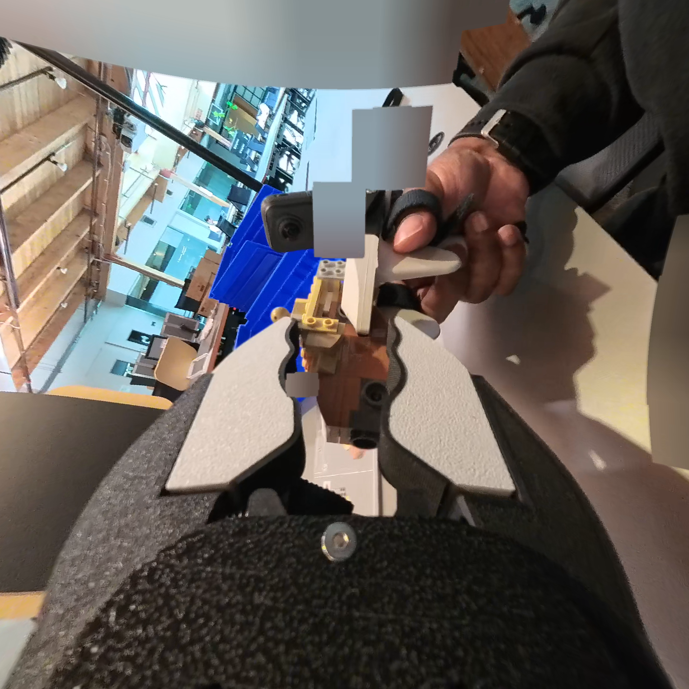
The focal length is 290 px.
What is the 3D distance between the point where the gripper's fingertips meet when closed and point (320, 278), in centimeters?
3.0

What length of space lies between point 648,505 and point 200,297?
3047mm

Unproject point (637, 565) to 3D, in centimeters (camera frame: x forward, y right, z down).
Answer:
(13.9, 14.1, 10.6)

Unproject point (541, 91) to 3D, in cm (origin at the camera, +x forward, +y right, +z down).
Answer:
(19.3, 13.1, -16.9)

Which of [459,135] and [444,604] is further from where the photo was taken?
[459,135]

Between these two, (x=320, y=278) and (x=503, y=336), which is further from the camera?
(x=503, y=336)

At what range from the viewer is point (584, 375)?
0.182m

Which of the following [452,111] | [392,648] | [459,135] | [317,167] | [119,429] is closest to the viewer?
[392,648]

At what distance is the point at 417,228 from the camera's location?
150mm

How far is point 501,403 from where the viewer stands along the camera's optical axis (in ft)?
0.269

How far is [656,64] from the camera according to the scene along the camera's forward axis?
0.451ft

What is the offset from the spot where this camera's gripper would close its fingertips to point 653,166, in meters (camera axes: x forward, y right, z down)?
(0.179, 0.345, -0.188)

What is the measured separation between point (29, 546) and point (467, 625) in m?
0.692

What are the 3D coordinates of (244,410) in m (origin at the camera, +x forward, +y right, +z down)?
(0.079, -0.027, 0.018)

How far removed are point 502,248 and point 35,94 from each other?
20.864ft

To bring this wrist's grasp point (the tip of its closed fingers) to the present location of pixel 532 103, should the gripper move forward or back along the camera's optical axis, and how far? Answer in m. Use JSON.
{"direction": "forward", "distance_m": 0.051}

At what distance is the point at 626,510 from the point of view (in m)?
0.148

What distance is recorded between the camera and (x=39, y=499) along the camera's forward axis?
18.48 inches

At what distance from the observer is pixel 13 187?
399.1 centimetres

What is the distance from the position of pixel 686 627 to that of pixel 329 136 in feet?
4.972

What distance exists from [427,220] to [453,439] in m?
0.120

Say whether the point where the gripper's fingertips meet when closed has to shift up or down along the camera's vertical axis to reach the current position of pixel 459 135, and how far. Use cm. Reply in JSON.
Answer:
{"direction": "up", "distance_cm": 14.8}

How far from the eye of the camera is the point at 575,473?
16.9cm

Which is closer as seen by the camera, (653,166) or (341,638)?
(341,638)

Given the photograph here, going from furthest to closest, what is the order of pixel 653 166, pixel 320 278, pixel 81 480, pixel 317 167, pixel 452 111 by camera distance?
pixel 317 167 → pixel 81 480 → pixel 452 111 → pixel 653 166 → pixel 320 278

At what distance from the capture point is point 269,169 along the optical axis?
4071mm

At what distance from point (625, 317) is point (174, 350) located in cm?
223.3
